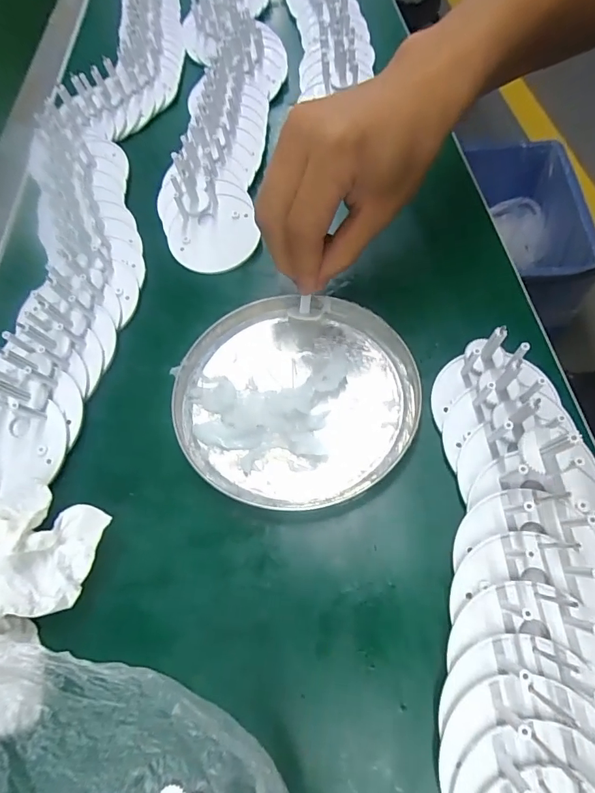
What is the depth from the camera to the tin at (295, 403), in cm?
24.5
